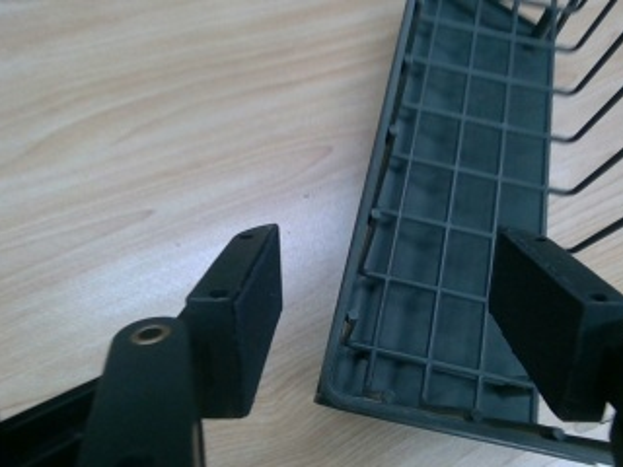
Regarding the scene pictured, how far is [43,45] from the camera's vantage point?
25.8 centimetres

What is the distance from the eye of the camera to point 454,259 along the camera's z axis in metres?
0.204

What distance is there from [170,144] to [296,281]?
10.3 centimetres

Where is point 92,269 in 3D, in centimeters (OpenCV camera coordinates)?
(-10.4, 1.7, 21.1)

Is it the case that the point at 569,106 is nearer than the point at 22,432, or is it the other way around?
the point at 22,432

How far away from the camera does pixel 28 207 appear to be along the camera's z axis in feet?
0.731

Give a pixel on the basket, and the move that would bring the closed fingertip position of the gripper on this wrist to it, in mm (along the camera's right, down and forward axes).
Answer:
[460,195], offset (59, -27, 103)

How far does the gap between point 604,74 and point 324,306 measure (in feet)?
0.755

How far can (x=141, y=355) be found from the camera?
2.55 inches

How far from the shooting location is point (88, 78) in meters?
0.250

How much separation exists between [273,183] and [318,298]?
6.6cm

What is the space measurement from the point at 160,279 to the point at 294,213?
0.072 m

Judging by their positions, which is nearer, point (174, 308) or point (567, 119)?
point (174, 308)

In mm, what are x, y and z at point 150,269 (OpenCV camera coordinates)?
(-77, 17, 211)

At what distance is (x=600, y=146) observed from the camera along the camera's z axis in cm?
23.6

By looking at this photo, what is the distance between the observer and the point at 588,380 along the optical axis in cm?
7.0

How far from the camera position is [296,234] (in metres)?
0.216

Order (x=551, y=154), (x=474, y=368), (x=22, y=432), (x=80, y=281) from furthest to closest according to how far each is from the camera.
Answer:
1. (x=551, y=154)
2. (x=80, y=281)
3. (x=474, y=368)
4. (x=22, y=432)
